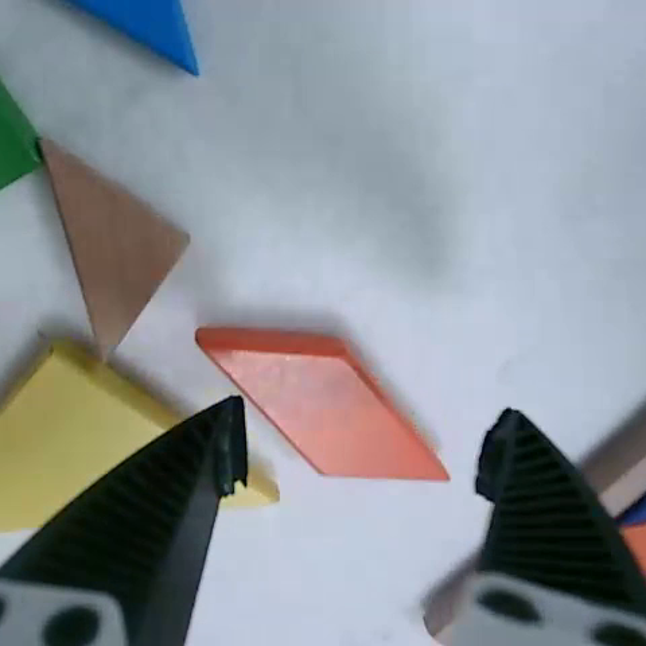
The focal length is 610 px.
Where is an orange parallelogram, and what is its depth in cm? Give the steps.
Location: (320, 401)
Endpoints: (287, 438), (363, 367)
Apparent size = √((363 − 287)² + (438 − 367)²) = 104 px
Physical size ≈ 2.9 cm
Depth = focal length × physical size / apparent size = 610 × 2.9 / 104 = 17.0 cm
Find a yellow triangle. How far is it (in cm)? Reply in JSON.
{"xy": [55, 439], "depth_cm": 14.9}
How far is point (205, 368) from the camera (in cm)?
15.0
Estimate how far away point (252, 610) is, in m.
0.190
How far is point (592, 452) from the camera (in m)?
0.194
